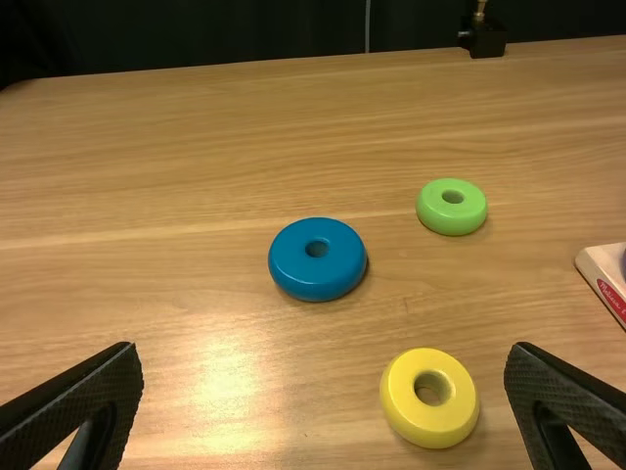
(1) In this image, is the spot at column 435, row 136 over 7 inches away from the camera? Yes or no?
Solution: yes
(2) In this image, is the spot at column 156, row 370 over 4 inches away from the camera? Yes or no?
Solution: yes
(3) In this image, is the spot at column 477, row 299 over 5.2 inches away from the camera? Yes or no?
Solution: yes
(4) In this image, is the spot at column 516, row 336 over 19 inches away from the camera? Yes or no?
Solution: no
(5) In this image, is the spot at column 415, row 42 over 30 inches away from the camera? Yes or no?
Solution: no
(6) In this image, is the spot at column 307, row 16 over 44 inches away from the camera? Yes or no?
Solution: no
